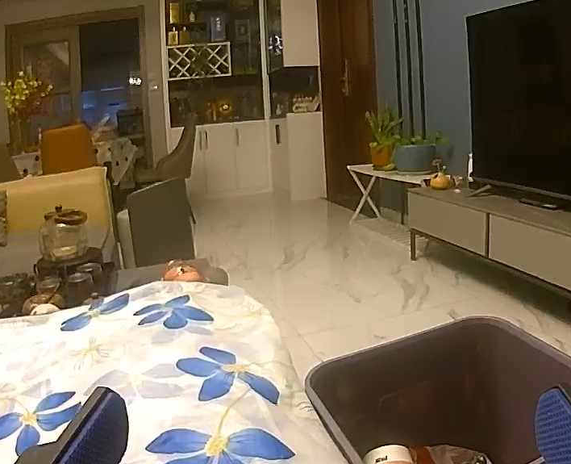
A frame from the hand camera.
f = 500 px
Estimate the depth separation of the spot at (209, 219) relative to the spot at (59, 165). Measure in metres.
1.08 m.

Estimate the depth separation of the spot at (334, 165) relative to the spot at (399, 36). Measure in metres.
1.43 m.

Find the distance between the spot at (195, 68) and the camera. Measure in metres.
4.95 m.

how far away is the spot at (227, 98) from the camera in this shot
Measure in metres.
5.10 m.

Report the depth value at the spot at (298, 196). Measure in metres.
4.80 m.

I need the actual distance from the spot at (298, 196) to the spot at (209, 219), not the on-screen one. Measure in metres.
1.02 m.

